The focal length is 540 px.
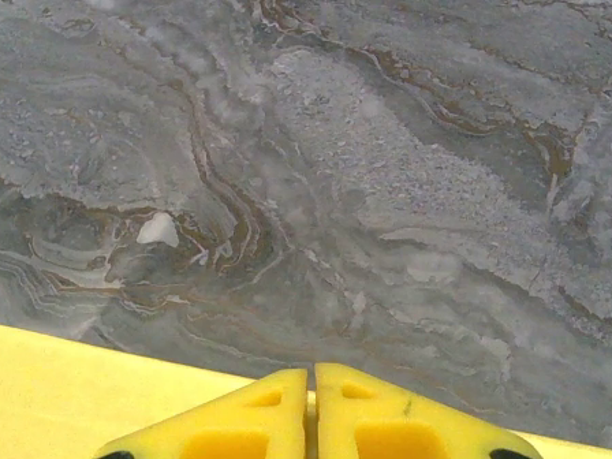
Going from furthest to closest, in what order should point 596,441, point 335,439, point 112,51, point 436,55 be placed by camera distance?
1. point 112,51
2. point 436,55
3. point 596,441
4. point 335,439

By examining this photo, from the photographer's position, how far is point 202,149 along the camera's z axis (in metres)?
0.28

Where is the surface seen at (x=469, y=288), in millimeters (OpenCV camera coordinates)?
(73, 26, 239)

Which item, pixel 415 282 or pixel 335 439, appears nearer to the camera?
pixel 335 439

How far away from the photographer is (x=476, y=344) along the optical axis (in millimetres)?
229

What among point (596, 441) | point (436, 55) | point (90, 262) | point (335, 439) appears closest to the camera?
point (335, 439)

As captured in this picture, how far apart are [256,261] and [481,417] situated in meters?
0.12

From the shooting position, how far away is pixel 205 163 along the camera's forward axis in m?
0.28

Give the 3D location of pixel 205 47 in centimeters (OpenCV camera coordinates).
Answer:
(-6.0, -10.9, 31.1)

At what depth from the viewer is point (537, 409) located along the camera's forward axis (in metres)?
0.22

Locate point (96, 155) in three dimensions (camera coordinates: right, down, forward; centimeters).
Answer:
(-11.5, -4.1, 28.9)

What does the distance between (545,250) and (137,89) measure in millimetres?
234

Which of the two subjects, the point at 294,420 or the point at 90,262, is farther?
the point at 90,262

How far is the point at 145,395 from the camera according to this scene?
0.10 meters

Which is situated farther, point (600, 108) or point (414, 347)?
point (600, 108)

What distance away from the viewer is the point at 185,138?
11.29 inches

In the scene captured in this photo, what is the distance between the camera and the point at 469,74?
0.28m

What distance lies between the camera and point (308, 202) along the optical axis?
0.26m

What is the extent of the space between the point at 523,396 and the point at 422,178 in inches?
4.22

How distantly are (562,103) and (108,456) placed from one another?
0.27m

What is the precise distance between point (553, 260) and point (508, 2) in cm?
15.9

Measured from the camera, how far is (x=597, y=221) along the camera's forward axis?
0.802 feet

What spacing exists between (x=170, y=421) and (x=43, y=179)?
0.25 meters
